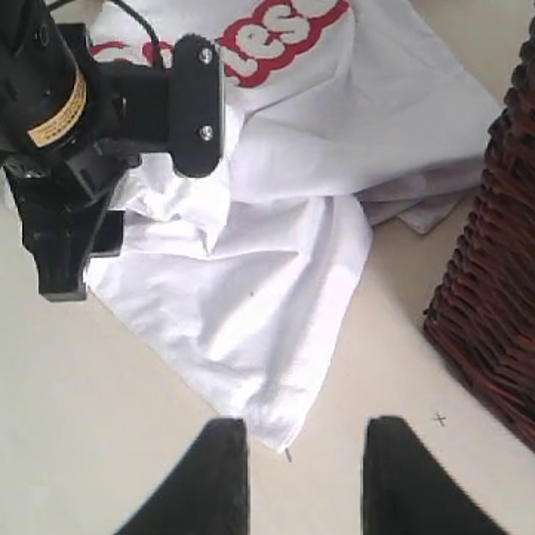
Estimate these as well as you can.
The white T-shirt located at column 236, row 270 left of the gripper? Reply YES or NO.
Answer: YES
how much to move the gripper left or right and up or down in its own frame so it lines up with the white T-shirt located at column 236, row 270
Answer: 1.7 inches to the left, 4.5 inches down
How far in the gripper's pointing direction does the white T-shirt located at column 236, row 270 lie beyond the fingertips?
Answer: 15.7 inches
